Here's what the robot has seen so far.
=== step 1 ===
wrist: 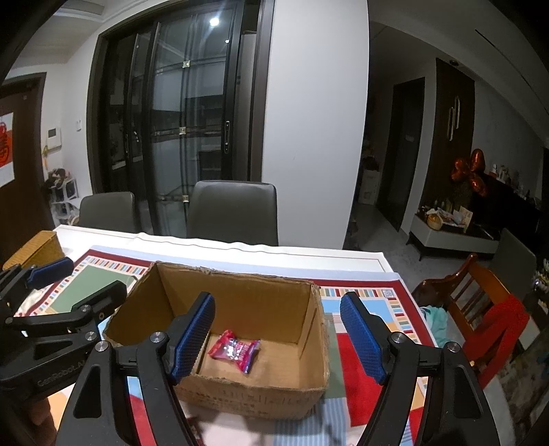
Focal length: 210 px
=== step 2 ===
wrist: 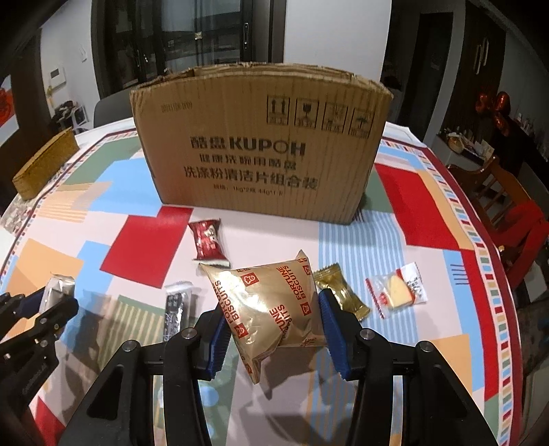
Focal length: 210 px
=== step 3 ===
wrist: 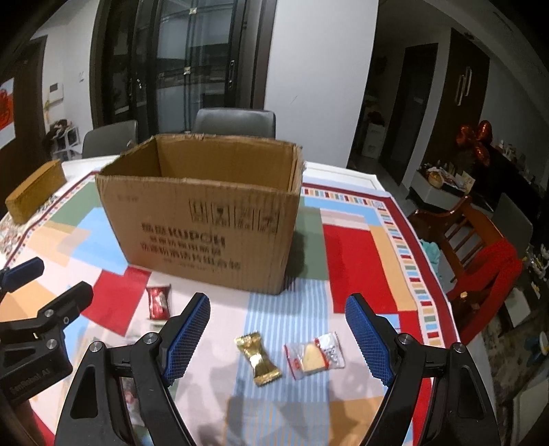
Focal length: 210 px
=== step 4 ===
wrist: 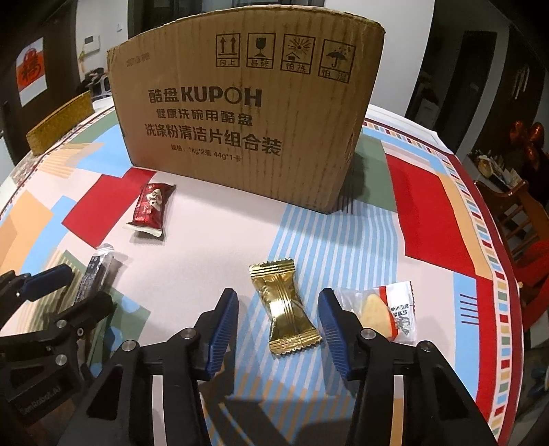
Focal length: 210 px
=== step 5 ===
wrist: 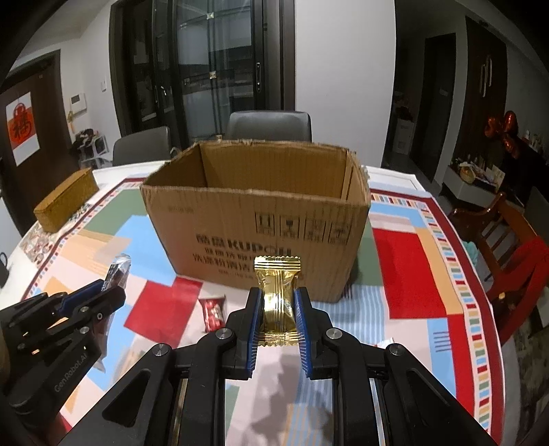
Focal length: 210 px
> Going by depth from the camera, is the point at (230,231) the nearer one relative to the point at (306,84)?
Yes
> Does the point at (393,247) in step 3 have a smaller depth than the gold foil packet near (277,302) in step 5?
No
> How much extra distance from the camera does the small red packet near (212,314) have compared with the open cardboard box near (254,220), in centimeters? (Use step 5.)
4.4
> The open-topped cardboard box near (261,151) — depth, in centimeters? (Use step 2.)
16.9
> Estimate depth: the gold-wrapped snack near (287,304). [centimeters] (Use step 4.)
11.8
